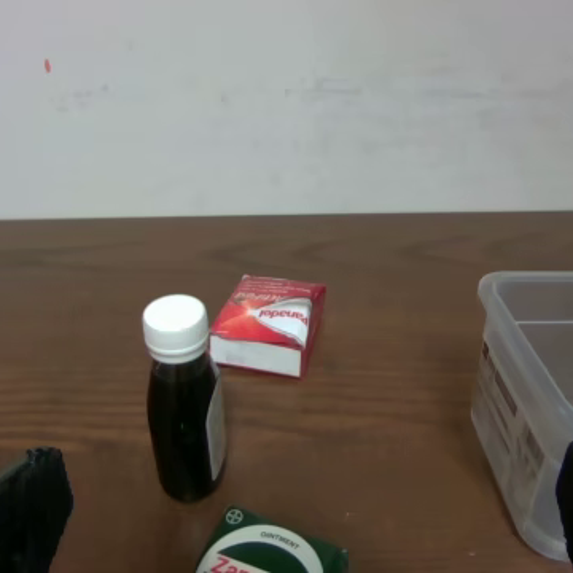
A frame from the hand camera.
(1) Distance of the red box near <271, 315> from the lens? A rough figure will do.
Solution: It's 0.37 m away.
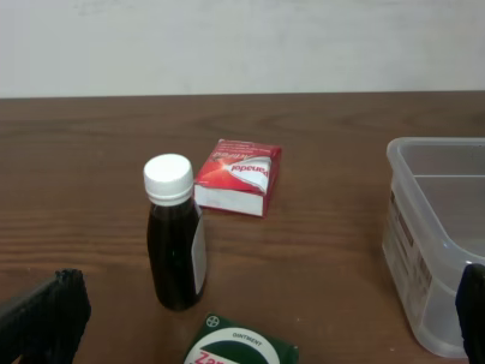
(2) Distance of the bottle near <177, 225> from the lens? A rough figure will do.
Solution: It's 0.25 m away.
